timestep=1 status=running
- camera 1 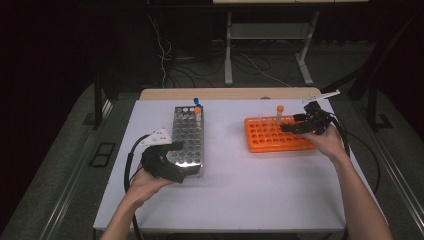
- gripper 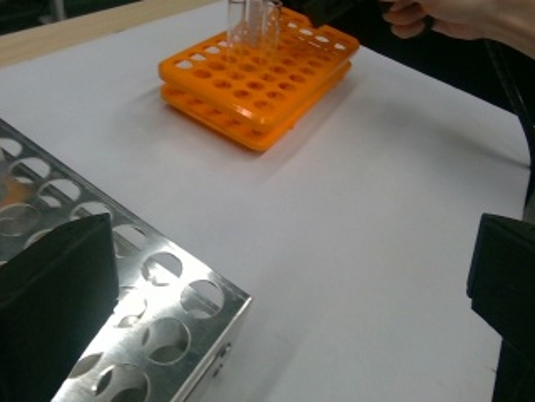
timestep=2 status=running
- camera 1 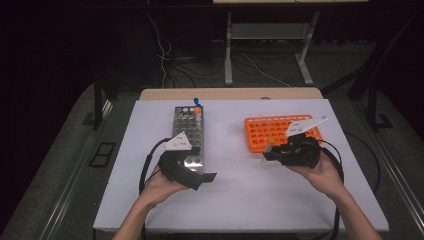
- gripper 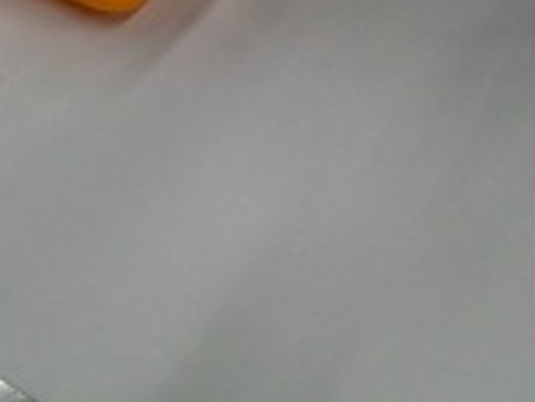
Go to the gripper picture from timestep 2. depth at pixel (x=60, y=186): 253 millimeters
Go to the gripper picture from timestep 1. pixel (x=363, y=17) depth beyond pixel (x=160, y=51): 177 millimeters
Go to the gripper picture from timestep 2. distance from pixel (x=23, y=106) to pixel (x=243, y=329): 113 millimeters
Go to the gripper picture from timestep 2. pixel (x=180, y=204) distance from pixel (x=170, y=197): 5 millimeters
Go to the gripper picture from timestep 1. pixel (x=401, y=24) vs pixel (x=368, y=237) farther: pixel (x=401, y=24)
